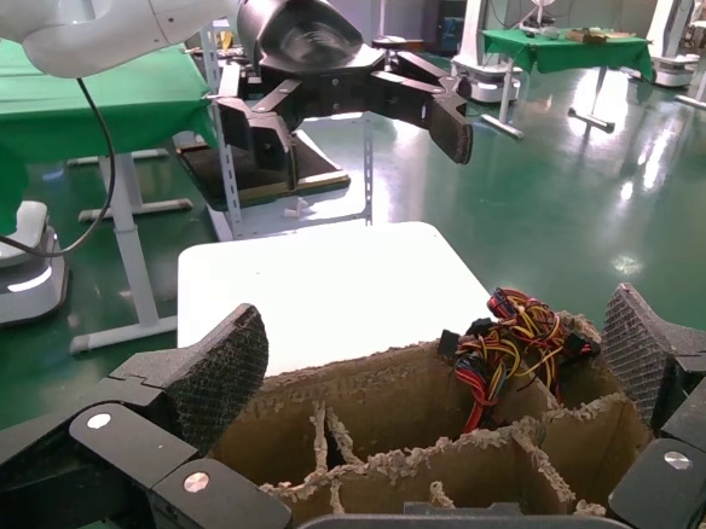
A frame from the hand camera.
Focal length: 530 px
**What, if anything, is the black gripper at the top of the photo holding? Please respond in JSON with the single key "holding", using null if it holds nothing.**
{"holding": null}

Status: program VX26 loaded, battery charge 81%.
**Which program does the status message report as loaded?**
The status message reports that program VX26 is loaded.

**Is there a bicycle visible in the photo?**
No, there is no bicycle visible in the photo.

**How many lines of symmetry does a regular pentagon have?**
A regular pentagon has five lines of symmetry.

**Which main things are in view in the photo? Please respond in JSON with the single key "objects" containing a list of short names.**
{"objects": ["black grippers", "white robot arm", "brown box with dividers", "bundle of coloured wires", "white tabletop", "tables with green covers", "metal rack", "green floor"]}

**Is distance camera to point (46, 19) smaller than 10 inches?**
no

